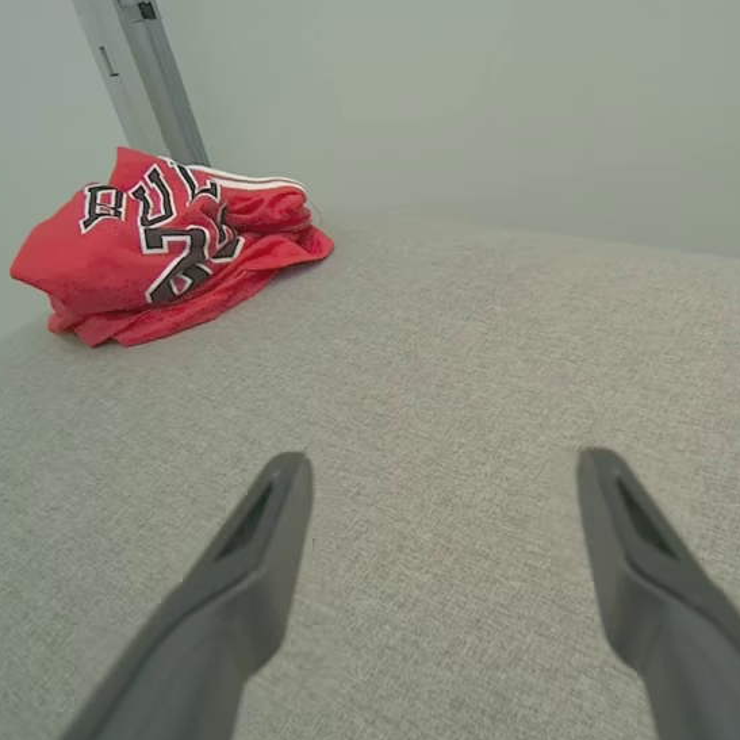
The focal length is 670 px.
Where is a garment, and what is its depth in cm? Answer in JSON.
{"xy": [168, 246], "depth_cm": 40.2}
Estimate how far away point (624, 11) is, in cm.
61.6
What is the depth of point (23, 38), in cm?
75.1
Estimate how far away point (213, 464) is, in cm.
31.0
